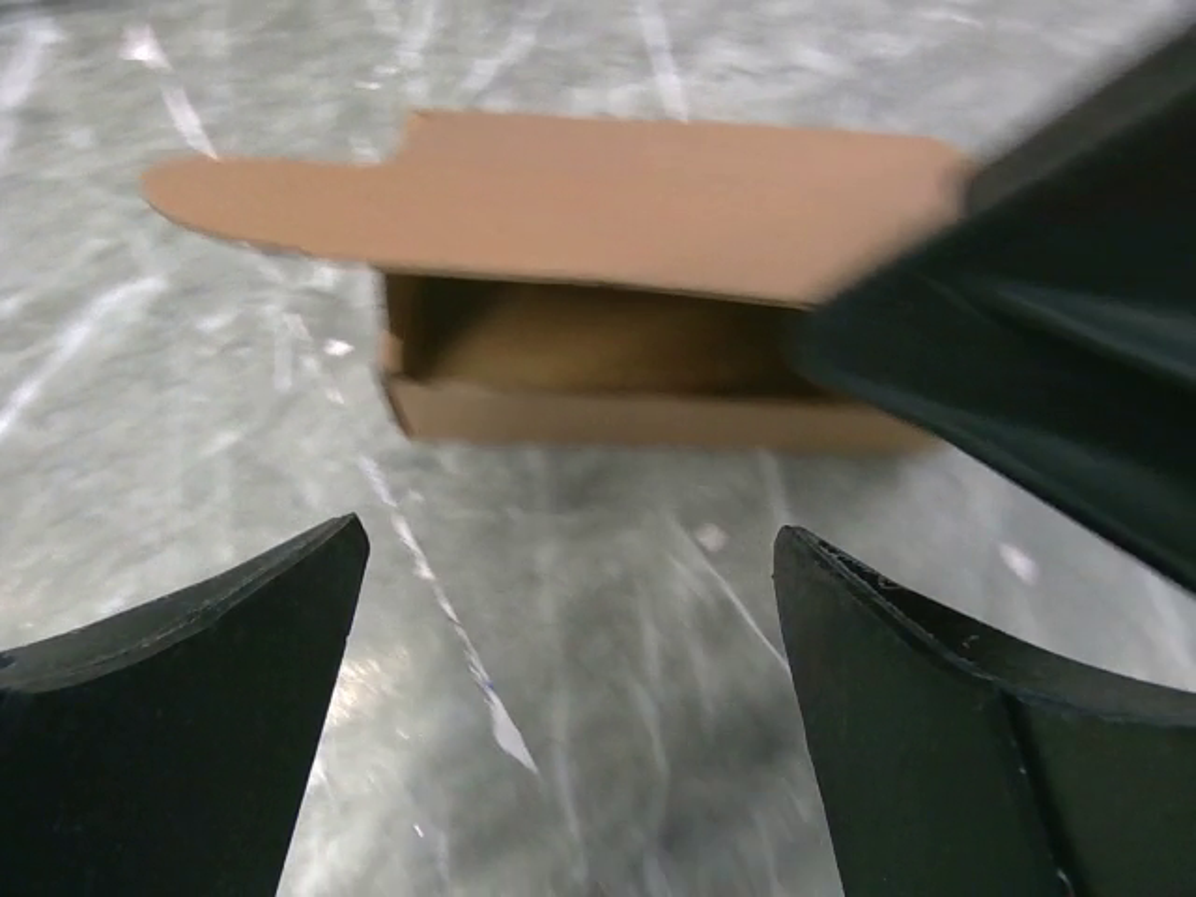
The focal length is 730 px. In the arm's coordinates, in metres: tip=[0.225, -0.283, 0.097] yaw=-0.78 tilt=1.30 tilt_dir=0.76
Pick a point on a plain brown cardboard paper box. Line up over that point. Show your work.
Plain brown cardboard paper box: at (612, 335)
Going straight down, the gripper lands at: (544, 618)
Gap right in the picture ≈ 0.018 m
Gap up in the picture ≈ 0.091 m
Picture right, in the arm's axes = (cos(yaw), sin(yaw)) = (cos(-0.78), sin(-0.78)) = (0.711, -0.703)
Picture up, in the arm's axes = (-sin(yaw), cos(yaw)) = (0.703, 0.711)
Move = gap right · picture right + gap up · picture up = 0.018 · (0.711, -0.703) + 0.091 · (0.703, 0.711) = (0.077, 0.052) m
Goal = tip + move = (0.225, -0.283) + (0.077, 0.052) = (0.302, -0.231) m
Length of the move = √(0.077² + 0.052²) = 0.093 m
Lined up before moving (within 0.02 m)? 0.093 ≥ 0.02, so no
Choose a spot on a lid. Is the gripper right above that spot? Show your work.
Lid: at (744, 213)
Going straight down, the gripper lands at: (544, 618)
Gap right in the picture ≈ 0.031 m
Gap up in the picture ≈ 0.059 m
Picture right, in the arm's axes = (cos(yaw), sin(yaw)) = (cos(-0.78), sin(-0.78)) = (0.711, -0.703)
Picture up, in the arm's axes = (-sin(yaw), cos(yaw)) = (0.703, 0.711)
Move = gap right · picture right + gap up · picture up = 0.031 · (0.711, -0.703) + 0.059 · (0.703, 0.711) = (0.064, 0.020) m
Goal = tip + move = (0.225, -0.283) + (0.064, 0.020) = (0.289, -0.263) m
Length of the move = √(0.064² + 0.020²) = 0.067 m
Lined up (within 0.02 m)? 0.067 ≥ 0.02, so no
